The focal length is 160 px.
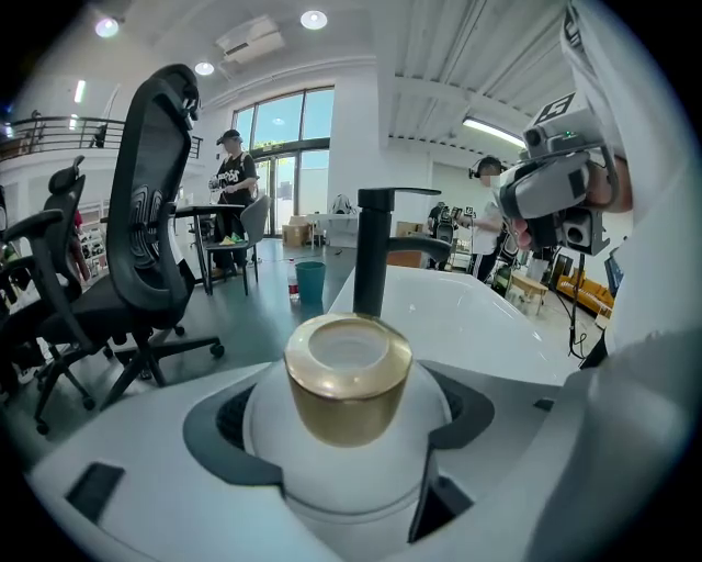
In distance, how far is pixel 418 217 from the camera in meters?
3.121

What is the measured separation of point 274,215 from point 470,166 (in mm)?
4669

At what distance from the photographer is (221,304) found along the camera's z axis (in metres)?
1.023

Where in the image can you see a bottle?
(348,378)

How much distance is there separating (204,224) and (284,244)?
2.262m

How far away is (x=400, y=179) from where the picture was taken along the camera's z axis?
115.01 inches

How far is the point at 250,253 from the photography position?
76.47 inches

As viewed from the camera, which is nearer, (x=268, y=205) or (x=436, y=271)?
(x=436, y=271)

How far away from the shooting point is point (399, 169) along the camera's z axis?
2.860m

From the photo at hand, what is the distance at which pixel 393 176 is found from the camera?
2917 millimetres

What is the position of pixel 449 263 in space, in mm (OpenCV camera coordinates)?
(2175, -378, 3190)

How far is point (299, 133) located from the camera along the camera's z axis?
9.927ft

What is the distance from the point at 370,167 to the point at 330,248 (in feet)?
6.046

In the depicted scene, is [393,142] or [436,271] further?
[393,142]

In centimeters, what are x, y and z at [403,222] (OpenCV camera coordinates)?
(114.2, -121.6, 317.3)

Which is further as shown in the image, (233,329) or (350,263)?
(350,263)

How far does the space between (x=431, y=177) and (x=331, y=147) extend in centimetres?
213.2

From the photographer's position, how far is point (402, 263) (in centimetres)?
111.8
